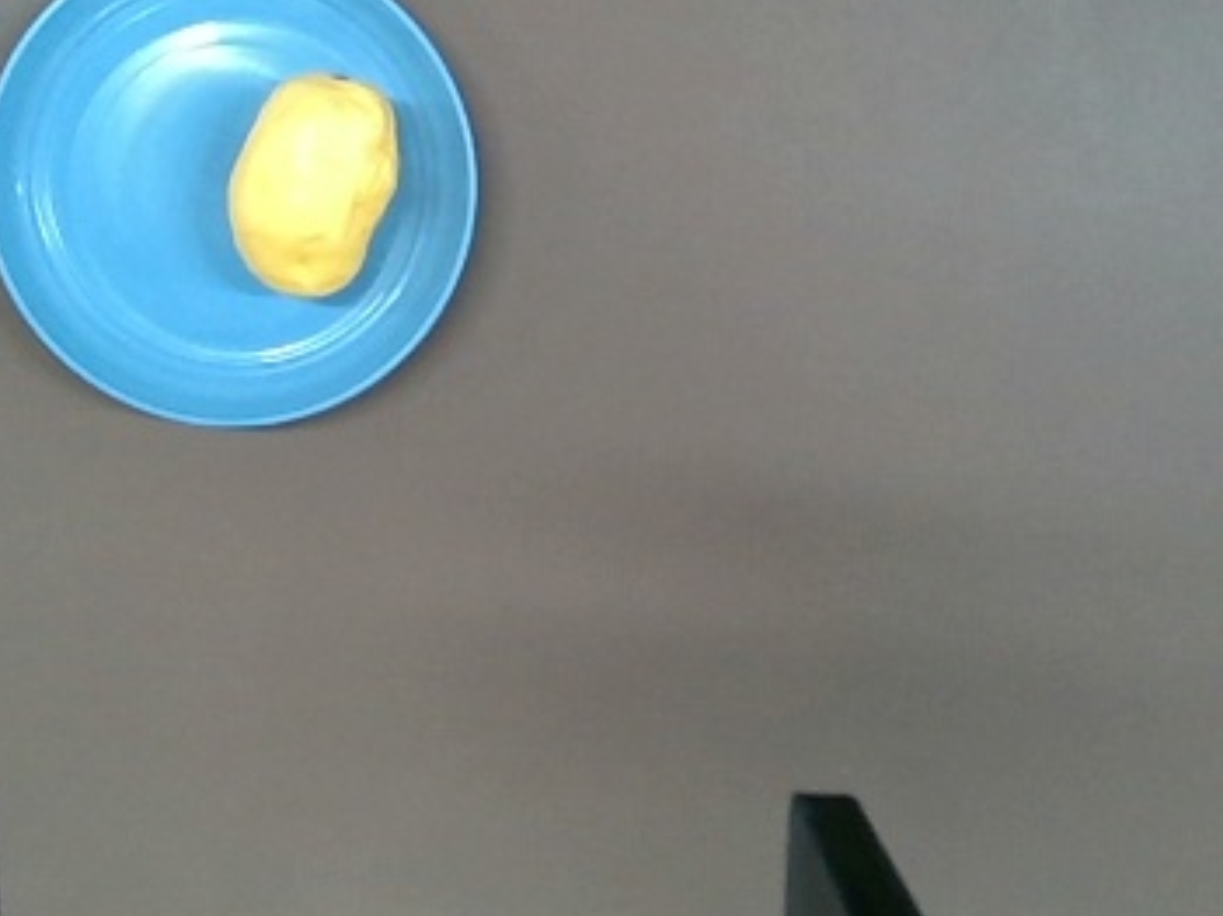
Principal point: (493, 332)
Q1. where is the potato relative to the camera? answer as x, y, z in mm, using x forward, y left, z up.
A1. (519, 67, 63)

